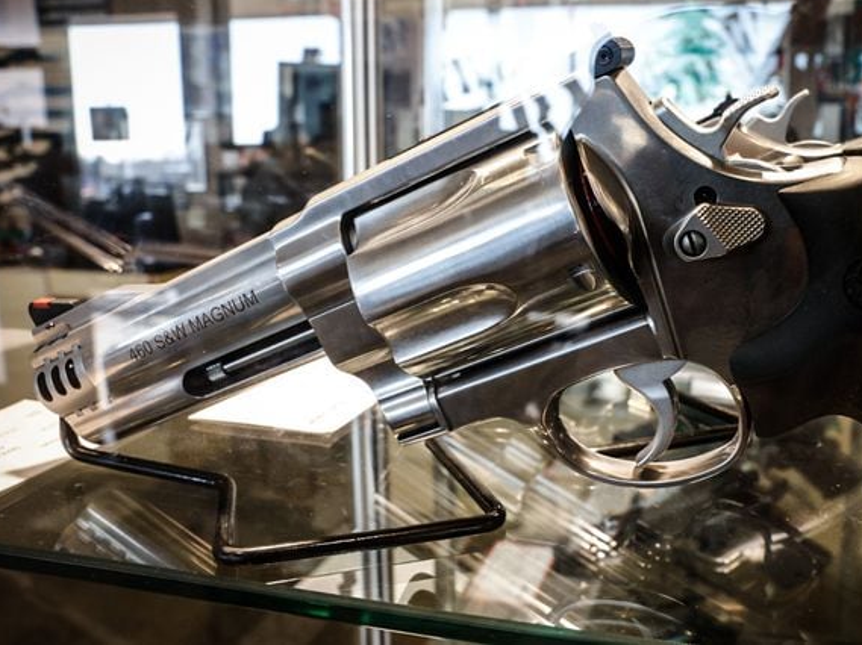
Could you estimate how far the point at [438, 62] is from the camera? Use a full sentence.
The depth of the point at [438, 62] is 437 mm.
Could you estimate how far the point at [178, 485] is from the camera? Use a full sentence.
The depth of the point at [178, 485] is 328 mm.
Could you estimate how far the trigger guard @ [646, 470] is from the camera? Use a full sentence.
The depth of the trigger guard @ [646, 470] is 277 mm.
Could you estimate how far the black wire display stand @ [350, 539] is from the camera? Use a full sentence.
The depth of the black wire display stand @ [350, 539] is 293 mm.
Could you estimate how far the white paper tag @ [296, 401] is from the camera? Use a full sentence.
The depth of the white paper tag @ [296, 401] is 377 mm.
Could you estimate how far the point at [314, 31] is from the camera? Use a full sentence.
The depth of the point at [314, 31] is 421 mm.
